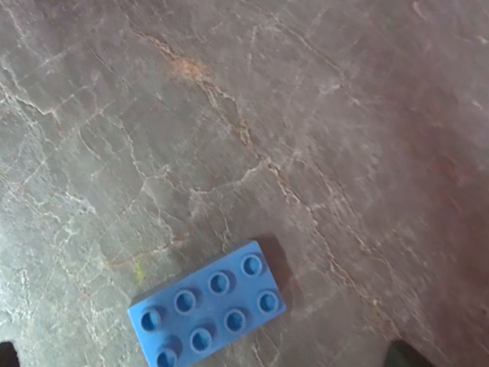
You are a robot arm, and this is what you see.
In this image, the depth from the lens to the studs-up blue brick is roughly sixteen centimetres.
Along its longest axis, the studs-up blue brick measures six centimetres.
